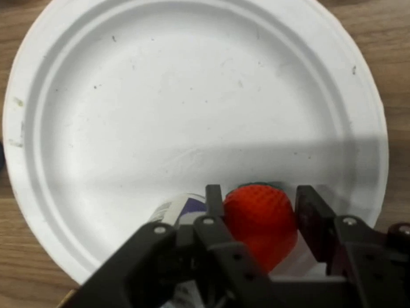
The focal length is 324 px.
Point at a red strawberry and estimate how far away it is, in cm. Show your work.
Pixel: (261, 221)
Opposite edges: (236, 188), (290, 251)
Span in the image = sqrt((290 - 236)^2 + (251 - 188)^2) = 83 px
True span: about 4.1 cm
Depth = focal length * true span / span in the image = 324 * 4.1 / 83 = 16.0 cm
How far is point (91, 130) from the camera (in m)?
0.203
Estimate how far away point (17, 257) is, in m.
0.248
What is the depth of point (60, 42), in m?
0.178
